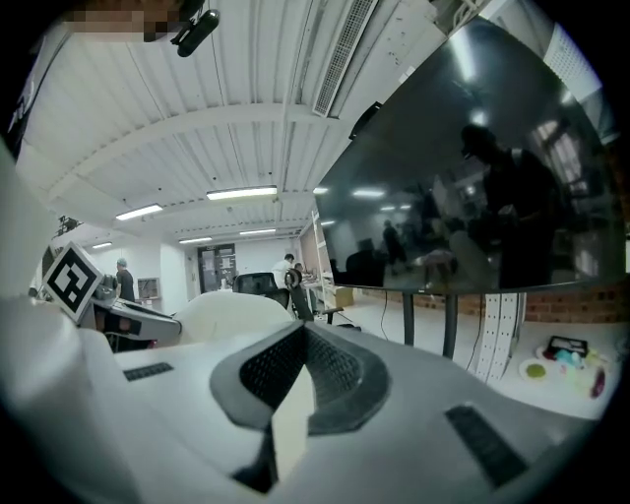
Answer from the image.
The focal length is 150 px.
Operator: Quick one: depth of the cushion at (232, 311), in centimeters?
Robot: Approximately 22.9 cm
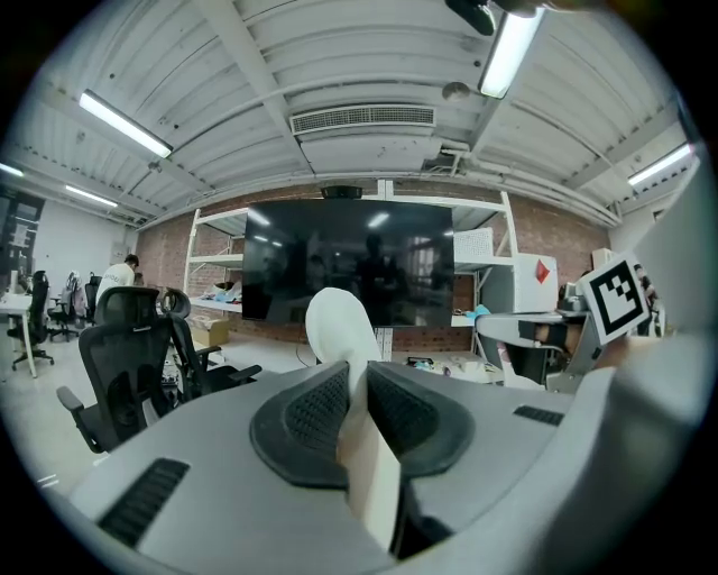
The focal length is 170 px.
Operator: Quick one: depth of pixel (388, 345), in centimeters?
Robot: Approximately 101.6 cm
